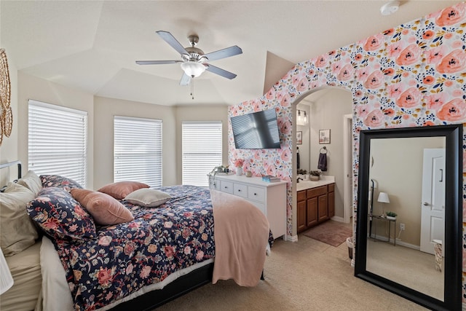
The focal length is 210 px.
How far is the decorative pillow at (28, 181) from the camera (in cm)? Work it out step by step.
Edges: (18, 179), (39, 192)
Actual size ~ 21.8 cm
Size in the image = sqrt((39 - 18)**2 + (192 - 179)**2) = 25 px
Depth = focal length * actual size / size in the image = 210 * 21.8 / 25 = 183.1 cm
